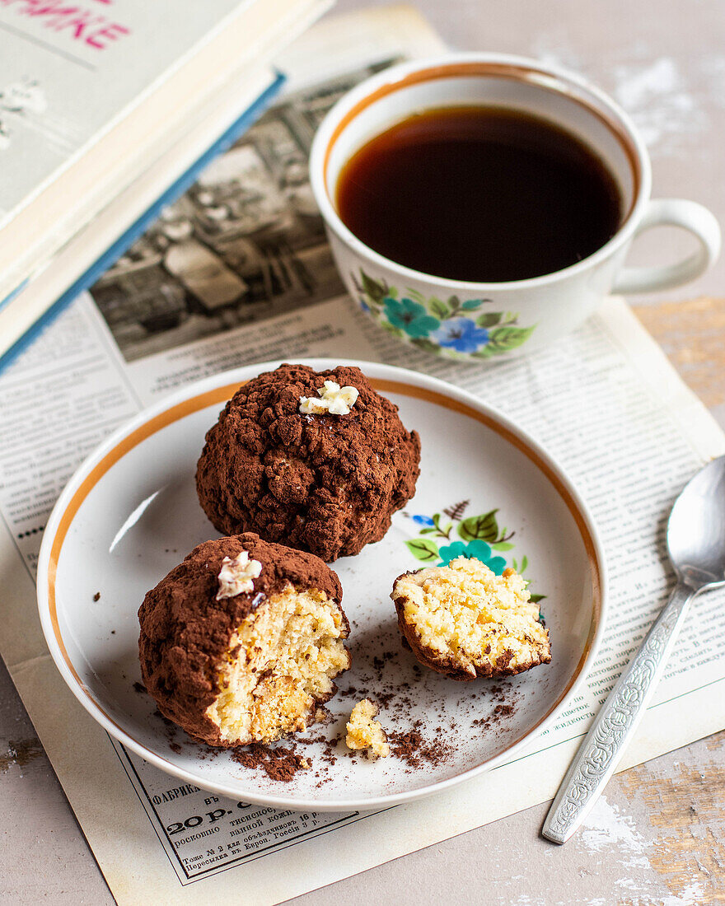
The Euclidean distance from the black coffee in cup at (479, 193) to the white teacup at (513, 300) measures 4.6 cm.
The estimated depth of the cocoa-dusted truffle ball at (309, 461) from the camera is 30.7 cm.
The distance between the lens and the black coffee in cup at (479, 193) is 36.9 cm.
From where the picture was taken, the white teacup at (513, 300) is about 34.0 cm away.
